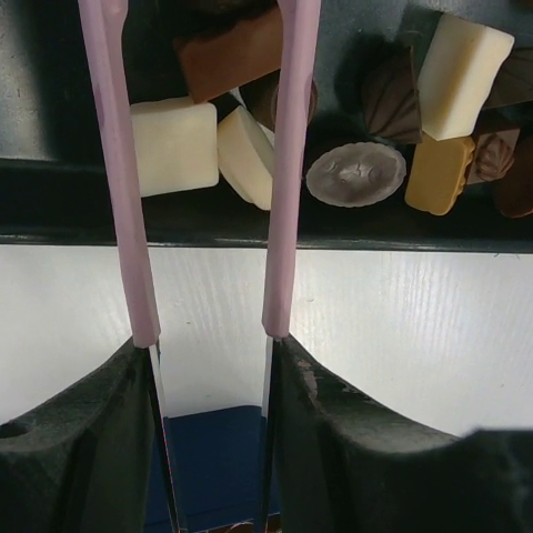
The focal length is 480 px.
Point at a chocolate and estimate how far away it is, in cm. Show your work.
Position in the image: (530, 78)
Opposite edges: (517, 49), (528, 101)
Apparent size = √((528 − 517)² + (101 − 49)²) = 53 px
True size ≈ 1.7 cm
Distance = focal length × true size ÷ apparent size = 480 × 1.7 ÷ 53 = 15.4 cm
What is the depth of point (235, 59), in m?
0.130
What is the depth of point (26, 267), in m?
0.178
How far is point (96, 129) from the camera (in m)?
0.153
